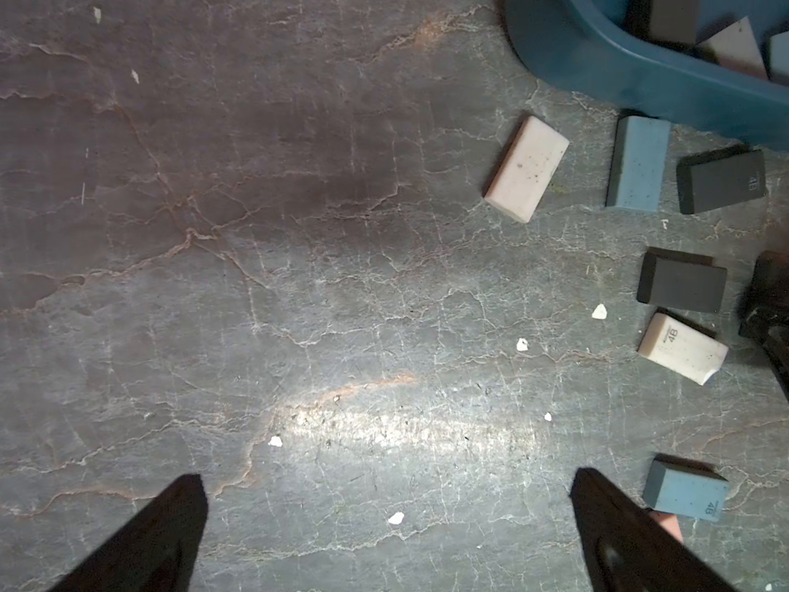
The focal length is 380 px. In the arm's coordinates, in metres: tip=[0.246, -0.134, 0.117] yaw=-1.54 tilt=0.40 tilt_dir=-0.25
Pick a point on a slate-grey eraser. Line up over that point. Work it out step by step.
Slate-grey eraser: pixel (679, 285)
Where the gripper would land: (365, 360)
Offset right in the image ≈ 0.173 m
Offset up in the image ≈ 0.036 m
Image right, in the arm's axes = (cos(yaw), sin(yaw)) = (cos(-1.54), sin(-1.54)) = (0.031, -1.000)
Image up, in the arm's axes = (-sin(yaw), cos(yaw)) = (1.000, 0.031)
Move = offset right × image right + offset up × image up = 0.173 × (0.031, -1.000) + 0.036 × (1.000, 0.031) = (0.041, -0.172) m
New position = tip + move = (0.246, -0.134) + (0.041, -0.172) = (0.287, -0.306) m
Length of the move = √(0.041² + (-0.172)²) = 0.177 m
Lined up before the move (within 0.02 m)? 0.177 ≥ 0.02, so no
